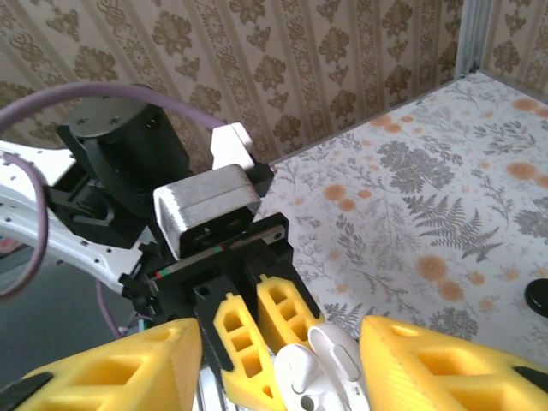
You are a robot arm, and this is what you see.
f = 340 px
The nearer to the camera, of point (243, 307) and point (123, 20), is point (243, 307).
Along the camera's viewing axis, point (440, 265) is 47.6 centimetres out.
Along the camera's viewing axis, point (265, 58) is 64.3 centimetres out.
The distance from the camera to point (520, 194) is 51.4 centimetres.
When point (156, 159) and point (352, 157) are compared by distance to the camera, the closer is point (156, 159).
Point (243, 307) and point (520, 194) are 52.4 centimetres apart.
Between point (352, 157) and point (440, 265), the distance is 27.7 centimetres.
